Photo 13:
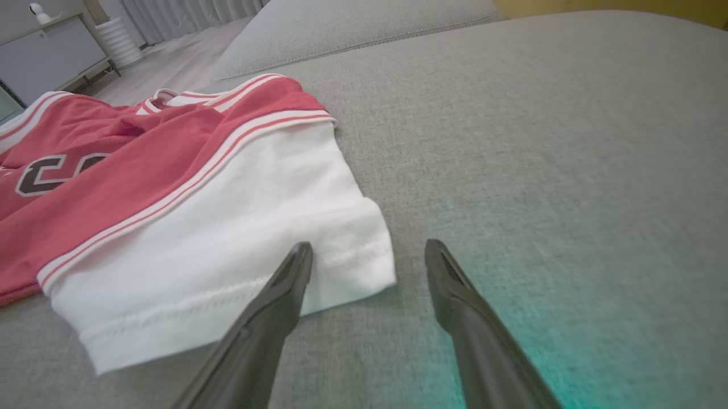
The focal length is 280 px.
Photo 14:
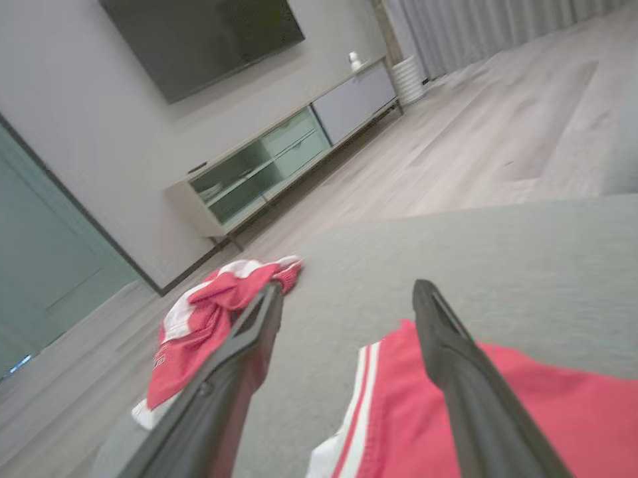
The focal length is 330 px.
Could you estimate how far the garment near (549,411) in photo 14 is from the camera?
5.3 inches
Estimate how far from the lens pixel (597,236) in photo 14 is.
9.1 inches
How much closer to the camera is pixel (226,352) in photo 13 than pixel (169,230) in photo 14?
79.3 inches
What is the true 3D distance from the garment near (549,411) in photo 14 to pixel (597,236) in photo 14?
6.4 inches
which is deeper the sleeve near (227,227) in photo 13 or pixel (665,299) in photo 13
the sleeve near (227,227) in photo 13
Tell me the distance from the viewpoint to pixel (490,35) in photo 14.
120.4 inches
